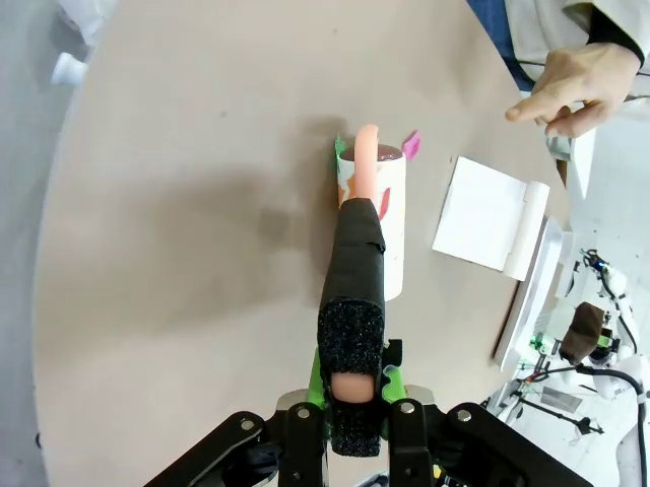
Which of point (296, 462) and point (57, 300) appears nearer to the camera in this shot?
point (296, 462)

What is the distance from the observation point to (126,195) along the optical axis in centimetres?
15.7

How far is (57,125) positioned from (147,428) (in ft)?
2.920

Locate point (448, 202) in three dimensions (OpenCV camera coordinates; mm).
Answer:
(127, -48, 365)

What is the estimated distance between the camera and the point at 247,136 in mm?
194

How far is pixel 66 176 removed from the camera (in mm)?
133

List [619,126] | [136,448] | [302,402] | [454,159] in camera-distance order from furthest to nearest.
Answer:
[619,126]
[454,159]
[136,448]
[302,402]

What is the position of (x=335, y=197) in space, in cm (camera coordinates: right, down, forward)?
(0.7, -3.6, 25.5)

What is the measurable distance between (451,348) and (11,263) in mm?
1038

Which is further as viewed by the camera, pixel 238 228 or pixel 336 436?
pixel 238 228

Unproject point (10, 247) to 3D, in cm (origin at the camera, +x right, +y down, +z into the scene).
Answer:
(-81.8, -0.5, 70.8)

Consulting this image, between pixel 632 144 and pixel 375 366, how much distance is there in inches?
166.60

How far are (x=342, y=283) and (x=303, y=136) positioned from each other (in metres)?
0.141

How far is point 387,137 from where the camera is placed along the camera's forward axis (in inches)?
10.90

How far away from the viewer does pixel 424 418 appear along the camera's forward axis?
0.301 feet

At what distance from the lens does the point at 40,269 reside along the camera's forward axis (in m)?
0.134

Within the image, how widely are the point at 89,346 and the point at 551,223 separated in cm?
86.9

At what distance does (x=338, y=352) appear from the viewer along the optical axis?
10.4 cm

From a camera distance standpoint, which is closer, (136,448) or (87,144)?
(87,144)

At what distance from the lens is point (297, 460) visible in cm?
8.0

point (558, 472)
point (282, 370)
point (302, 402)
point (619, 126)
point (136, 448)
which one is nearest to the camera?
point (558, 472)

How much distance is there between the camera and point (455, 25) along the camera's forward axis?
302 mm

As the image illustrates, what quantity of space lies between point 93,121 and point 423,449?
17.5 centimetres
